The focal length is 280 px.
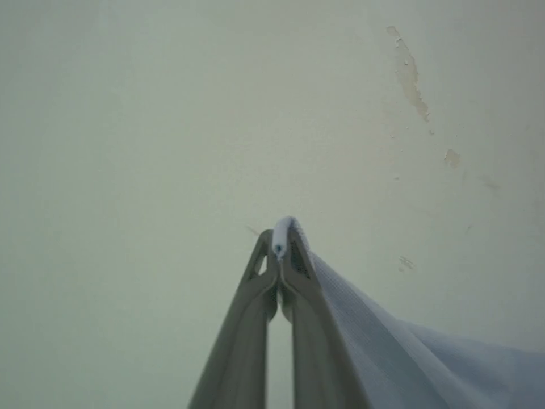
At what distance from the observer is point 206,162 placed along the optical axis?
0.877 ft

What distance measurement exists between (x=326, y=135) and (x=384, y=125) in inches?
2.07

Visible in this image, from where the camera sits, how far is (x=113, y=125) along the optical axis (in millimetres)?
268

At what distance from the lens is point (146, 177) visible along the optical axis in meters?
0.270

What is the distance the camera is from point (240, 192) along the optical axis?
0.869ft

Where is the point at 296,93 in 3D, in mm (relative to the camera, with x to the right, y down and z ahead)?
(21, -102, 254)

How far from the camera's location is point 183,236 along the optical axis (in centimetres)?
27.0

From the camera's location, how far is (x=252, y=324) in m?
0.066

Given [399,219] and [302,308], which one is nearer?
[302,308]

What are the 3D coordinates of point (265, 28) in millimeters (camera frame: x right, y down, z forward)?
(-7, -172, 268)

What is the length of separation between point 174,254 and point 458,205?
0.278m

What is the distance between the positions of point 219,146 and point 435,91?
0.210 meters

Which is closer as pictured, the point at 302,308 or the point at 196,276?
the point at 302,308

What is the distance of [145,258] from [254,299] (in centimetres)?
23.0

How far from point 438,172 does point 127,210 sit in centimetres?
29.5

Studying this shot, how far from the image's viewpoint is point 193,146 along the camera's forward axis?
10.56 inches

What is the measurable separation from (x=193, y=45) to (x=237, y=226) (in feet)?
0.598

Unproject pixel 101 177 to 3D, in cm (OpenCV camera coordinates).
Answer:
(-16.0, -2.5, 26.7)

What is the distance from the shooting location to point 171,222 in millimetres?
270

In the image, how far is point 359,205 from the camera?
261 mm
